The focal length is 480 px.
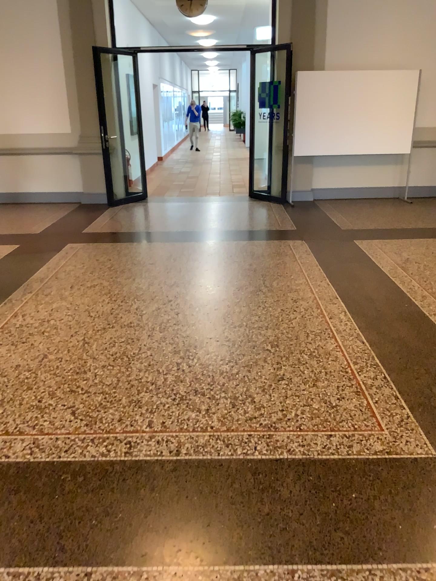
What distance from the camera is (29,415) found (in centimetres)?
247

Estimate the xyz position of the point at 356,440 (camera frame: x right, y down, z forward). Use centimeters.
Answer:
(65, 72, 224)

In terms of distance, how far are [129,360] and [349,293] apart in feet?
6.49

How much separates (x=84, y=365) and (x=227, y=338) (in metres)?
0.95

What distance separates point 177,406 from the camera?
2527mm

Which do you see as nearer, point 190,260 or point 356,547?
point 356,547

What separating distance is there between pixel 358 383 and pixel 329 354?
0.37 m

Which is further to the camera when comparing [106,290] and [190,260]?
[190,260]

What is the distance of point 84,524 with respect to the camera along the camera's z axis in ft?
5.95

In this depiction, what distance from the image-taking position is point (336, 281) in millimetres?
4277

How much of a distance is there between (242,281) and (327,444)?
2.25 m

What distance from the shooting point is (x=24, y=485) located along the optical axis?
6.59 feet

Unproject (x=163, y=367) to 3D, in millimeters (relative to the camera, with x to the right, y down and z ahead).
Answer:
(-321, 502, 2908)

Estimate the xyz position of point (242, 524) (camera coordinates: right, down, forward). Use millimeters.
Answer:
(97, 895, 1805)

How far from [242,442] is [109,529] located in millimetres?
710

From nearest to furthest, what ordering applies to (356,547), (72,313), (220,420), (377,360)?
(356,547) < (220,420) < (377,360) < (72,313)

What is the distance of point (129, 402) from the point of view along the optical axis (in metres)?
2.57

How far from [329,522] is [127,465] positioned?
872mm

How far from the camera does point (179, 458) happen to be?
2152 millimetres

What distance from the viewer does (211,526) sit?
1.80 metres

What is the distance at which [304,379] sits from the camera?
2.77 m

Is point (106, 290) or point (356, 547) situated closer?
point (356, 547)

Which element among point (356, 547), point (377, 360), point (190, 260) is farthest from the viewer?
point (190, 260)
